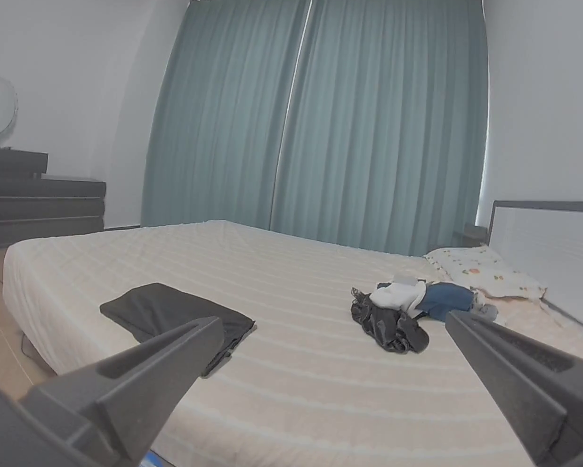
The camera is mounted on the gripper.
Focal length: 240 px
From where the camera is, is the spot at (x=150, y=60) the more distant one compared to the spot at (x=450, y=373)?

Yes.

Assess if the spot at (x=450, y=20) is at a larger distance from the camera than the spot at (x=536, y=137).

Yes.

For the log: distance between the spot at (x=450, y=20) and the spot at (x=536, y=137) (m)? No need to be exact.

1.5

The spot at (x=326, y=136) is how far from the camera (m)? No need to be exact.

1.9

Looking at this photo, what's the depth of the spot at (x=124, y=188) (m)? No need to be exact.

2.3

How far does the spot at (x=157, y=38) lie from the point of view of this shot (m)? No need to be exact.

2.0

